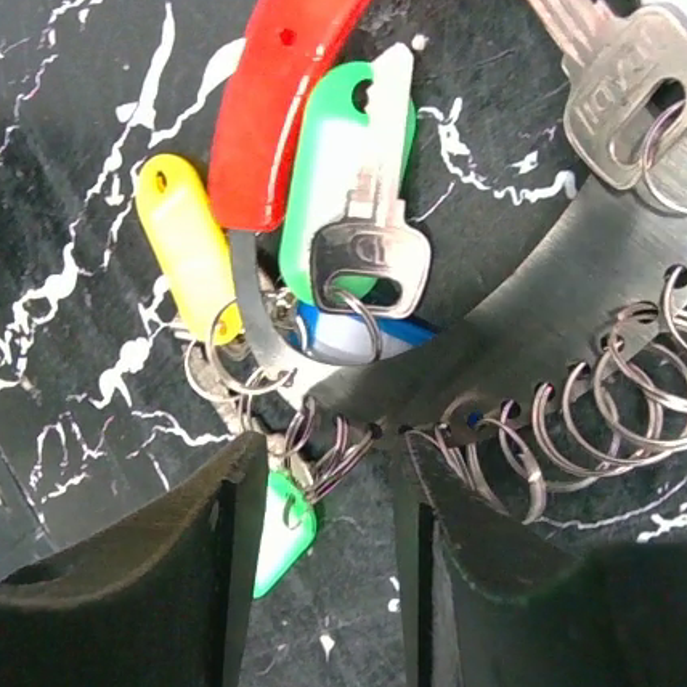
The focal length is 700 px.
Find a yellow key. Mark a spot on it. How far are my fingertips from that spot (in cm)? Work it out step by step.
Where the fingertips would meet: pixel (325, 447), depth ≈ 14.9 cm
Yellow key: pixel (183, 233), depth ≈ 16.9 cm
Forward = object depth - fingertip depth = 16.9 - 14.9 = 2.0 cm
Right of the fingertips ≈ -3.6 cm
Down from the fingertips ≈ -5.0 cm
Total distance = √(forward² + right² + down²) = √(2.0² + (-3.6)² + (-5.0)²) = 6.5 cm
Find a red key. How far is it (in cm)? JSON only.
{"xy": [259, 85], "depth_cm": 13.7}
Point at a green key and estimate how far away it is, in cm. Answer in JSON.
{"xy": [334, 126], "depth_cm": 13.2}
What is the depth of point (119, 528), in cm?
9.3
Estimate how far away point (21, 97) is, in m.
0.196
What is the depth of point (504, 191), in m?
0.133
